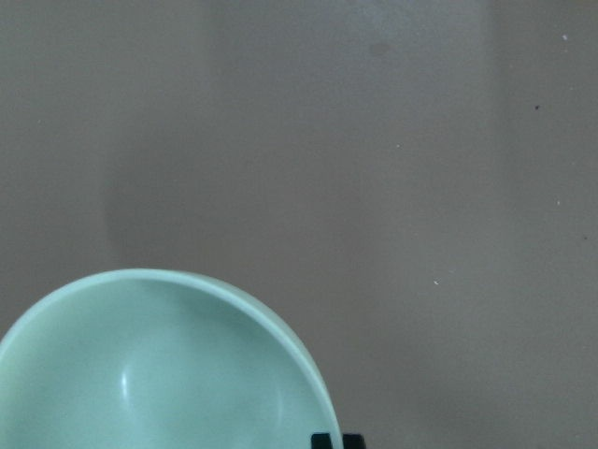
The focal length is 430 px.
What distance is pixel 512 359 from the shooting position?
27.6cm

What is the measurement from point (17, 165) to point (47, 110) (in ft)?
0.152

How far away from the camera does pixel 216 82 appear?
29.0 centimetres

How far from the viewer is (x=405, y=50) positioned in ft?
0.888

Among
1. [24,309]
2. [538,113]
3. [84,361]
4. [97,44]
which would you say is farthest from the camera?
[24,309]

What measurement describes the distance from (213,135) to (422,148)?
138 millimetres

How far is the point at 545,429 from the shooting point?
0.905 feet

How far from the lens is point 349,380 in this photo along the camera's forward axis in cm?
29.1

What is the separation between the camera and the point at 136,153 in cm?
30.2

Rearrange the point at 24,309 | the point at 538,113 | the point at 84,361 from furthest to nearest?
the point at 24,309 → the point at 538,113 → the point at 84,361

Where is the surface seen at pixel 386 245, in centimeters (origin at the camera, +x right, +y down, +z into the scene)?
(5.6, 1.5, 28.2)

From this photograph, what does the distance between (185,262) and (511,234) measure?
0.216m

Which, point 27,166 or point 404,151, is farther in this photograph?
point 27,166

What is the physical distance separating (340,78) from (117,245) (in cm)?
19.4

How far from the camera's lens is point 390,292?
0.284 meters

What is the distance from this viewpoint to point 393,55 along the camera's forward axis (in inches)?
10.71

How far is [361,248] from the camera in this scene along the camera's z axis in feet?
0.933

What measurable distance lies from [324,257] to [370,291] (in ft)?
0.123

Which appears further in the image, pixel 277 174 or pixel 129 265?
pixel 129 265

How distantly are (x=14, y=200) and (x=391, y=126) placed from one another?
0.907ft

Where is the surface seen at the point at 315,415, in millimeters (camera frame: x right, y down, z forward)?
(7, 91, 203)

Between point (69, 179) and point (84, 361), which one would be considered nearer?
point (84, 361)

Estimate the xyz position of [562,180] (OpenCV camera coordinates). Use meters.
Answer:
(0.161, -0.026, 0.264)
